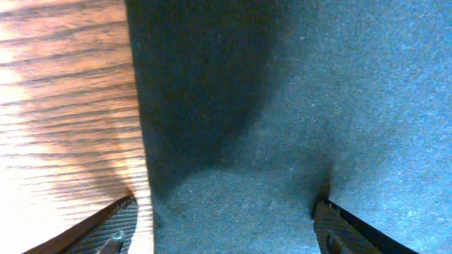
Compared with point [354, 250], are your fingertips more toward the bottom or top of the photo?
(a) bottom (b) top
(b)
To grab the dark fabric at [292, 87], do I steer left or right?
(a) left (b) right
(b)
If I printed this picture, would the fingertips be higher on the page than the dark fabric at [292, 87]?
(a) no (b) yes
(a)
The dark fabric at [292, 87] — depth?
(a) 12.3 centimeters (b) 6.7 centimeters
(b)
